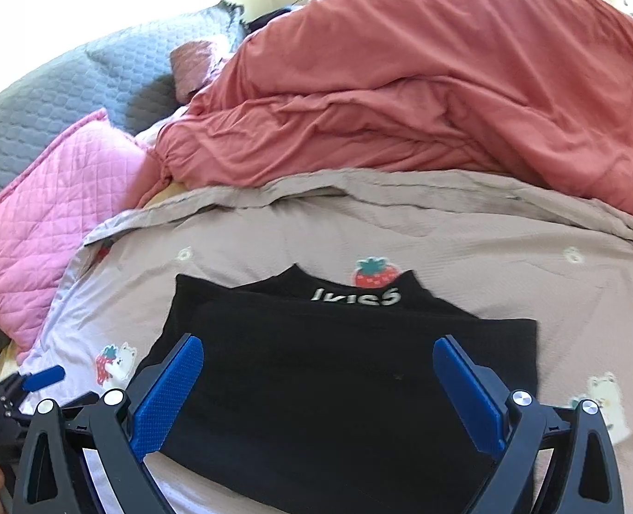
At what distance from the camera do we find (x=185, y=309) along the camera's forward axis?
321 mm

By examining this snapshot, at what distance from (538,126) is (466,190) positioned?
0.550ft

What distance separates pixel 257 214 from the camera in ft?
1.502

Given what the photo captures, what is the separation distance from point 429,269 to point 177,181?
0.639m

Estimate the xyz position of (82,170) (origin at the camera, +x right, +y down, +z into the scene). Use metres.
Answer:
(-0.618, -0.229, 0.532)

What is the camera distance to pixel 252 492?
178 mm

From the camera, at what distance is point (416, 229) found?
35.4cm

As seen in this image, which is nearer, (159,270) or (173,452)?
(173,452)

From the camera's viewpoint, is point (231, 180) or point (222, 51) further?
point (222, 51)

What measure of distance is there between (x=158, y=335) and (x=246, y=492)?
24.2 centimetres

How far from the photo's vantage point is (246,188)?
0.480 metres

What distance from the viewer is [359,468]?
0.183 m

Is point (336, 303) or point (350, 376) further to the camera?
point (336, 303)

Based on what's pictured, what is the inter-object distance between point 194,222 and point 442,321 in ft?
1.400

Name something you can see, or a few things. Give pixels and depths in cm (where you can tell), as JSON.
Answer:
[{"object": "rumpled coral duvet", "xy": [437, 108], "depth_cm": 36.8}, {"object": "grey quilted cover", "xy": [44, 94]}, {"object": "pink quilted pillow", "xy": [49, 214]}, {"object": "bed cover", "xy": [529, 251], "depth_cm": 28.5}, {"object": "small brownish cushion", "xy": [194, 64], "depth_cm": 77.8}]

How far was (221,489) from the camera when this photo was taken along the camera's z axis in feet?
0.606

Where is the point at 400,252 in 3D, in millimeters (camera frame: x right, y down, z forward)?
(104, -6, 342)

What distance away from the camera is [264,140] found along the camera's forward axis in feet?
1.477
